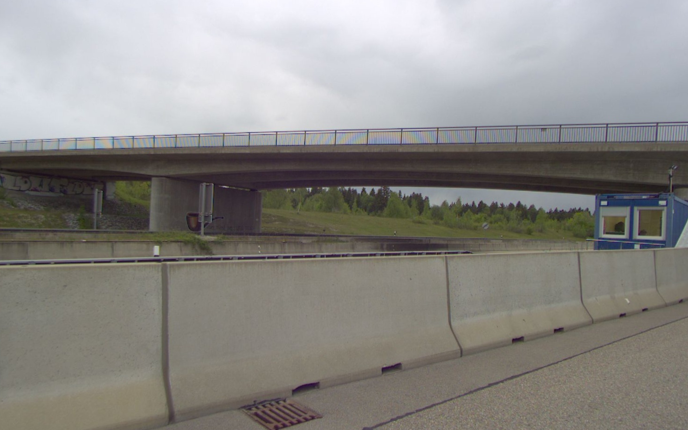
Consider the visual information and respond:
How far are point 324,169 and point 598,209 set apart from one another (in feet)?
73.4

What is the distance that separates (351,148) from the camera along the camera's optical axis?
34.2 metres

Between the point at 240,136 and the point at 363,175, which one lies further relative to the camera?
the point at 363,175

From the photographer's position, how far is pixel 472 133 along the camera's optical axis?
31.8m

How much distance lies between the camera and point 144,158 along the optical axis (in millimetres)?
43276

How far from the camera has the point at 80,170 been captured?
174 feet

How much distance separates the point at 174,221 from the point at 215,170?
23.2 ft

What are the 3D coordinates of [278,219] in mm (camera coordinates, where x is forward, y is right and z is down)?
(68994, -10035, 612)

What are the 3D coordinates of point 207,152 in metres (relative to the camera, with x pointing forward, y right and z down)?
(38.38, -11.63, -5.12)

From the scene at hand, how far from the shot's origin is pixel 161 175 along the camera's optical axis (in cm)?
4260

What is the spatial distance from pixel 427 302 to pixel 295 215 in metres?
68.1

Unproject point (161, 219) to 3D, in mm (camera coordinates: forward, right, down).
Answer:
(42217, -17223, 431)

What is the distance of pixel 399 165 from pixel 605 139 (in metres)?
13.1

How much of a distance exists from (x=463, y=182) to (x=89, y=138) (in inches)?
1422

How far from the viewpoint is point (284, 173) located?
4394 centimetres

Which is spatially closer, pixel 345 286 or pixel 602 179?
pixel 345 286

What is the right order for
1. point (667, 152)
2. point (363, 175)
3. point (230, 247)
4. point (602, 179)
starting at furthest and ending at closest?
1. point (363, 175)
2. point (602, 179)
3. point (667, 152)
4. point (230, 247)

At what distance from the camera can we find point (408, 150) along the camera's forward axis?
1296 inches

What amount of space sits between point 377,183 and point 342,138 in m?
12.3

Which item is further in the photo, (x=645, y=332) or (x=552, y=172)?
(x=552, y=172)

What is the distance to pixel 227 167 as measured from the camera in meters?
40.1

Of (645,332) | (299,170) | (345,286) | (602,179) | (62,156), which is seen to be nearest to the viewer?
(345,286)

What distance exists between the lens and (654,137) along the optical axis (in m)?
28.6
